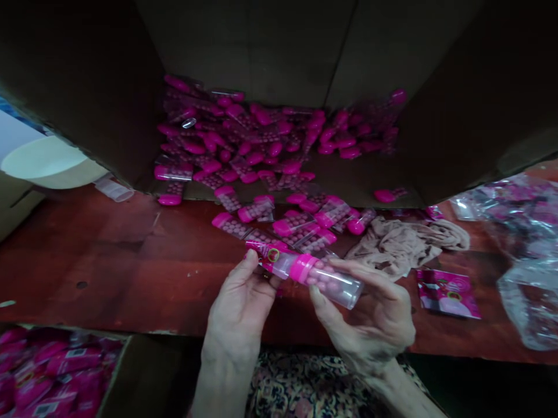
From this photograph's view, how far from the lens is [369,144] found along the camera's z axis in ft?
1.435

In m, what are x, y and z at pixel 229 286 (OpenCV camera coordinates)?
(-0.054, 0.111, 0.196)

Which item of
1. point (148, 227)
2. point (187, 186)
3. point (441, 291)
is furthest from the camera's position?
point (187, 186)

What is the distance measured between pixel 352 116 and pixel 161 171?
447mm

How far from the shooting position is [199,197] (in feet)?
1.160

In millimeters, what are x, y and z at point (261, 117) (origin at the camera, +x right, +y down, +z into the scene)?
(-39, -259, 382)

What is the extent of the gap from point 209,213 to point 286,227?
156 mm

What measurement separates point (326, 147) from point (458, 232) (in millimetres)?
319

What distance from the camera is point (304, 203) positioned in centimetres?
34.1

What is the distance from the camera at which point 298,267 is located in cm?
19.8

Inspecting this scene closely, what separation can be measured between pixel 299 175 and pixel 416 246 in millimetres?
254

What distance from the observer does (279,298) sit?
264 mm

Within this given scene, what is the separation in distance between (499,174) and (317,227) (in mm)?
250

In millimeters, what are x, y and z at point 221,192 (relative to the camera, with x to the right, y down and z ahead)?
(-113, -44, 349)

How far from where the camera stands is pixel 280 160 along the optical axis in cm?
40.7

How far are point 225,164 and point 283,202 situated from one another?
169 millimetres

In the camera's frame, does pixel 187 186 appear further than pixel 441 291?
Yes

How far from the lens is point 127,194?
34.3cm

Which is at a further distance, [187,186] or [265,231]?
[187,186]

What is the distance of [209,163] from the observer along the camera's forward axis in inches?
14.55

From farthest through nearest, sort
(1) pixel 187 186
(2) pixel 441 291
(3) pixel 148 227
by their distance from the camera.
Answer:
(1) pixel 187 186 > (3) pixel 148 227 > (2) pixel 441 291

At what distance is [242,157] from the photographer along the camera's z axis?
0.385 metres
